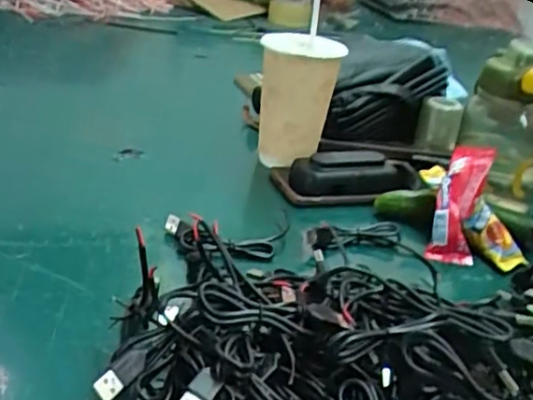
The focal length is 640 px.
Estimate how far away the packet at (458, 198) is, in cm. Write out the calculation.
Edge pixels: (471, 145), (447, 263)
Real size ≈ 11.1 cm
Size in pixels = sqrt((471 - 447)^2 + (263 - 145)^2) = 120 px
Distance = focal length * real size / size in pixels = 640 * 11.1 / 120 = 59.2 cm
